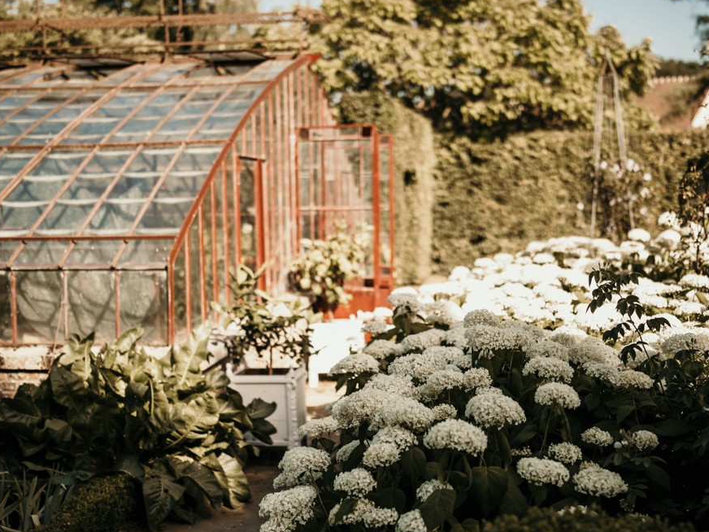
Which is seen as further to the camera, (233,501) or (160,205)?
(160,205)

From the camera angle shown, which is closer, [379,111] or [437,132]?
[379,111]

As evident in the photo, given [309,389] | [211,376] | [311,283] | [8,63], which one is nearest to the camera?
[211,376]

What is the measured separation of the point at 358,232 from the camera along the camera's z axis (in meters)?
11.8

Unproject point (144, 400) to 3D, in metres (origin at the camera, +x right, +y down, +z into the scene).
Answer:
(-1.40, 0.90, 5.32)

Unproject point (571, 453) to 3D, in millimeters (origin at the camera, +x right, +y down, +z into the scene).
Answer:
(860, 741, 3036)

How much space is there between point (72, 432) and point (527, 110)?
1705cm

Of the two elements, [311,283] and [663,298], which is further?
[311,283]

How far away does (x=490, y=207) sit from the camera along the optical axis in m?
15.5

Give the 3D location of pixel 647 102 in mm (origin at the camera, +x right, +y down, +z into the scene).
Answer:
(11873, -6606, 30665)

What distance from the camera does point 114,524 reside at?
4915mm

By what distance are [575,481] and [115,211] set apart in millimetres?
5814

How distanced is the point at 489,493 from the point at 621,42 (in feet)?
62.4

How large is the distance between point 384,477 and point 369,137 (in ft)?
29.6

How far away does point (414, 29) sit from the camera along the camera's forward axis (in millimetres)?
19624

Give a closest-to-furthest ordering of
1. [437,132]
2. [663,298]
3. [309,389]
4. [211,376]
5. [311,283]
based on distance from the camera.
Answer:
[663,298], [211,376], [309,389], [311,283], [437,132]

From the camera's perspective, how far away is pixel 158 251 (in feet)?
23.7

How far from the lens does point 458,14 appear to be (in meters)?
19.6

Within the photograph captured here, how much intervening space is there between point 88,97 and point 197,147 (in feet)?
8.54

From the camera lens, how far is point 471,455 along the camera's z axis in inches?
126

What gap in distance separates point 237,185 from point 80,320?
8.07 ft

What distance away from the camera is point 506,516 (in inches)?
99.4

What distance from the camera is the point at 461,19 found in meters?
19.7
